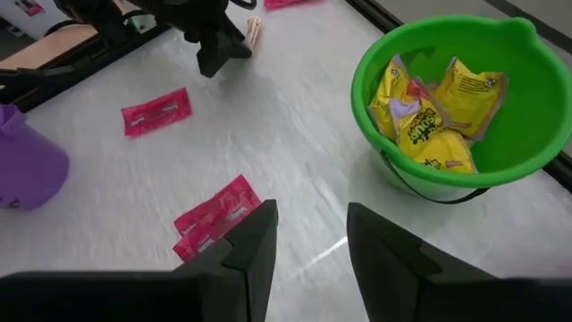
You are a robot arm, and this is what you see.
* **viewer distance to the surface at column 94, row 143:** 46.5 centimetres
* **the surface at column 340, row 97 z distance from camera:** 41.3 centimetres
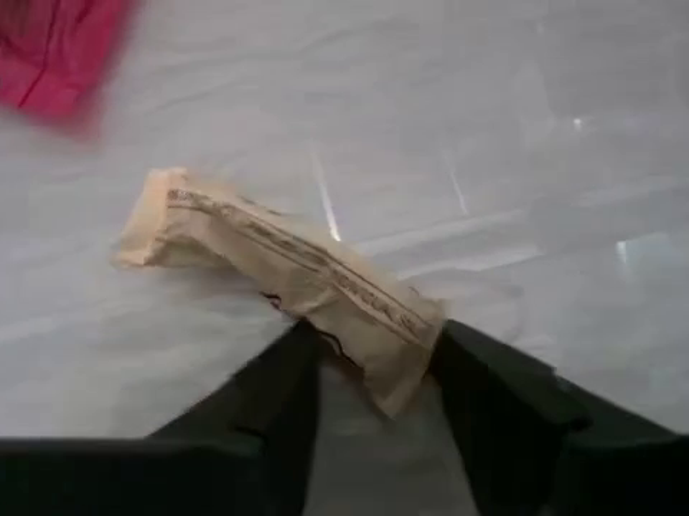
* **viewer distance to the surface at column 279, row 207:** 10.6 centimetres
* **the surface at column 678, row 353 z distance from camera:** 10.3 centimetres
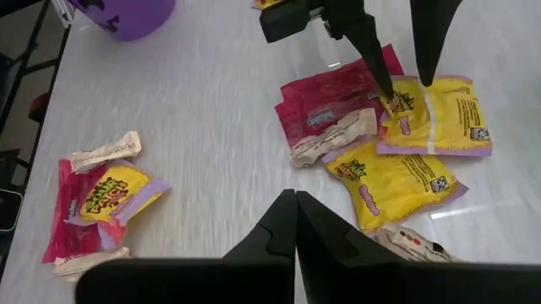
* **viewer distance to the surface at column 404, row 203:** 19.6 centimetres
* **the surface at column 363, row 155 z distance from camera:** 22.0 centimetres
